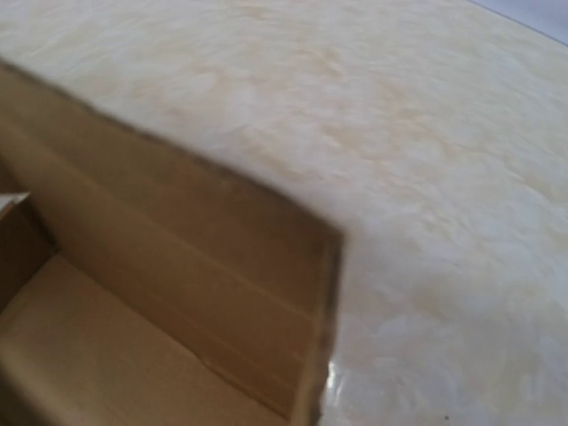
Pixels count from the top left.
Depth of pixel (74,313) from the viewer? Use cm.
23.7

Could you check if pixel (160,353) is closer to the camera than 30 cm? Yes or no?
Yes.

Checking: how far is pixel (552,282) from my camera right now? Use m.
0.245

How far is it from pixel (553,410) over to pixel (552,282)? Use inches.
3.1

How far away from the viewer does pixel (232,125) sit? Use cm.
33.6

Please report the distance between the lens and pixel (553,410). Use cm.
20.0

